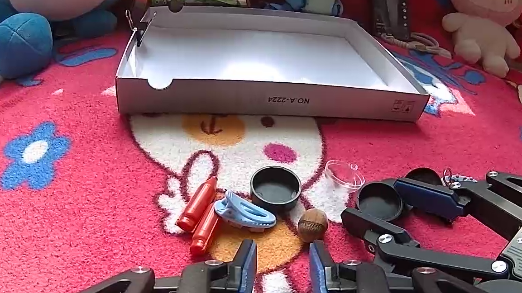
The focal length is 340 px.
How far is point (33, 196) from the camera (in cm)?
18.4
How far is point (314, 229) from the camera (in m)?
0.197
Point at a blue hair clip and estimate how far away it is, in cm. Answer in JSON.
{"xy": [238, 212], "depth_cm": 19.4}
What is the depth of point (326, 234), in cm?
21.3
